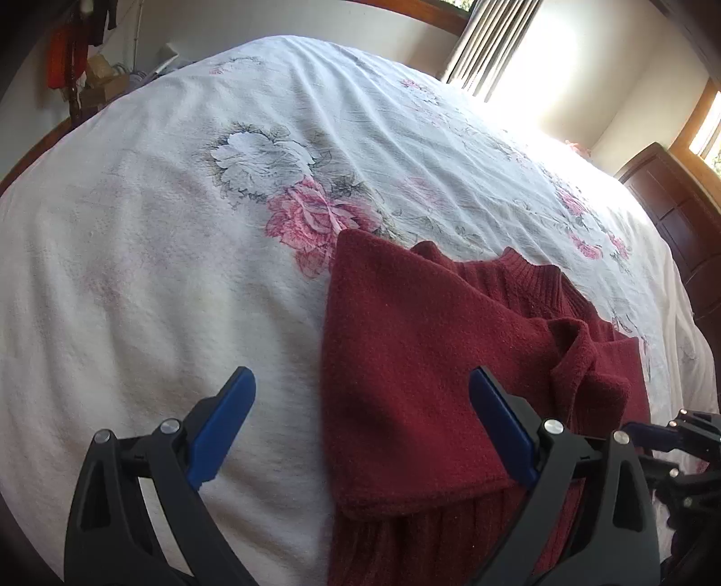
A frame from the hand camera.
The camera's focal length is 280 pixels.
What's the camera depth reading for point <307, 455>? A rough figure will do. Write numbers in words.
thirteen centimetres

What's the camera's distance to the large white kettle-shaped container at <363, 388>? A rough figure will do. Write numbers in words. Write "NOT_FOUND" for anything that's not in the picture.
NOT_FOUND

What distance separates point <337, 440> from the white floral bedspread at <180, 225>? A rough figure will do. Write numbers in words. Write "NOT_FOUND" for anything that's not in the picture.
nineteen centimetres

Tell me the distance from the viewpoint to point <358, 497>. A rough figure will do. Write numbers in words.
ten centimetres

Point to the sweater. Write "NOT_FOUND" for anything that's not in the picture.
<428, 360>

